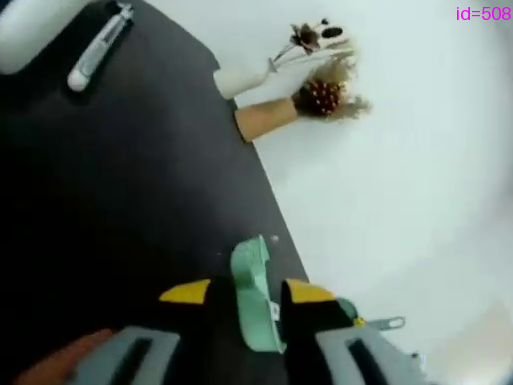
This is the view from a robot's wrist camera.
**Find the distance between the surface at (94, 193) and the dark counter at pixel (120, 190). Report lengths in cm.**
1.8

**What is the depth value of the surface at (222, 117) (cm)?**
36.4

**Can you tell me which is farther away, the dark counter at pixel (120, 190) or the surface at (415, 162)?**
surface at (415, 162)

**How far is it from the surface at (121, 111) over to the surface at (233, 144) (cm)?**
27.9

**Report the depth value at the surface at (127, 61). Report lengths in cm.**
11.9

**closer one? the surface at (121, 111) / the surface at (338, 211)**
surface at (121, 111)

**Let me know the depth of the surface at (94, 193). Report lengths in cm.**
7.7

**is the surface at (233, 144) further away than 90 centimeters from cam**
no

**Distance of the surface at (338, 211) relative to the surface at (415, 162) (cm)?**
36.3

